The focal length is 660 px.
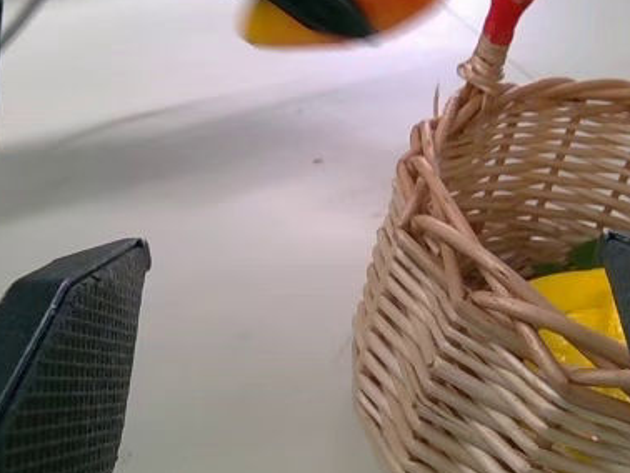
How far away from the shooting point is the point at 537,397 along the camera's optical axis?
6.34 inches

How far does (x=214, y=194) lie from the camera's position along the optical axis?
1.220 ft

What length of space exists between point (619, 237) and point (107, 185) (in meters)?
0.325

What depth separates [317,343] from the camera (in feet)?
0.924

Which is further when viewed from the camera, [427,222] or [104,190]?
[104,190]

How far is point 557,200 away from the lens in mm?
298

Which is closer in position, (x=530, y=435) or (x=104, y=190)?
(x=530, y=435)

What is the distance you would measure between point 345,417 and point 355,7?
169 mm

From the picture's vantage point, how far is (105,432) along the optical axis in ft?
0.262

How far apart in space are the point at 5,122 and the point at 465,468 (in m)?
0.377

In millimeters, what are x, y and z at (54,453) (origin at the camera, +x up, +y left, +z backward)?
(-22, 26, -66)

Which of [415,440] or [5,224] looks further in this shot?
[5,224]

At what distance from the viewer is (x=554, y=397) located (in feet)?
0.516

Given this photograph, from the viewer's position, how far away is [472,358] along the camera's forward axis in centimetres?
17.6

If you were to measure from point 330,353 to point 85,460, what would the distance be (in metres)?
0.209

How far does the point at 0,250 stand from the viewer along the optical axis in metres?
0.334

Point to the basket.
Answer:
(592, 328)

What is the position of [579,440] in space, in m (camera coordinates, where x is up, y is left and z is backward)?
(-0.050, -0.064, -0.159)
